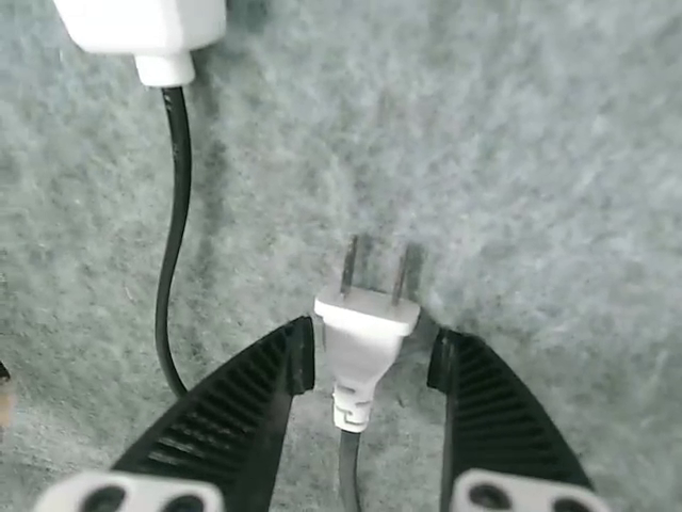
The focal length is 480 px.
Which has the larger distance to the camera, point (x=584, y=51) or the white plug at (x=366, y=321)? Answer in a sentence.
Ranking point (x=584, y=51) and the white plug at (x=366, y=321) by depth, the farther comes out as the white plug at (x=366, y=321).

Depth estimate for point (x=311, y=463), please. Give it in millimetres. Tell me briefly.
From the lens, point (x=311, y=463) is about 170 millimetres away.

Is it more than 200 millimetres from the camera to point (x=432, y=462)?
no

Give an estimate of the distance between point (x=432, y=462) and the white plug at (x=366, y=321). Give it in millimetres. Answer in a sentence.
The straight-line distance between point (x=432, y=462) and the white plug at (x=366, y=321) is 63 millimetres.

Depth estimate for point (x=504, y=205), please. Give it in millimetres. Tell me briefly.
The distance from the camera to point (x=504, y=205) is 102 millimetres.

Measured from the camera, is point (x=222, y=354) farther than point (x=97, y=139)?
yes

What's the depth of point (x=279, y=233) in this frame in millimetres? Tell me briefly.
Looking through the camera, point (x=279, y=233) is about 125 millimetres away.

